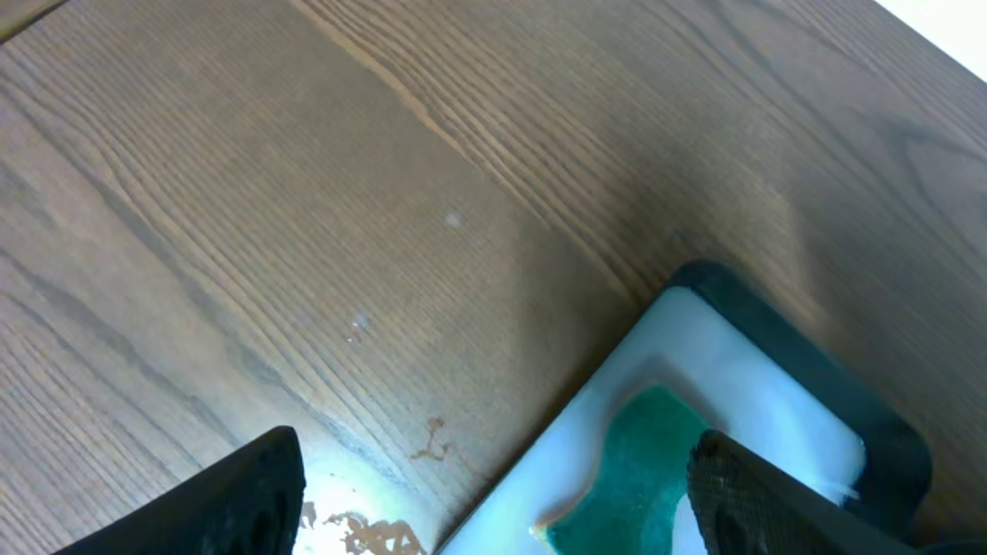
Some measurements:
### Must the jaws be moved left so they line up with the green sponge at (622, 517)? (yes/no)
no

### how far in front of the tool tip is the green sponge at (622, 517), along the approach
Report lengths in cm. Leave out the unit.
13

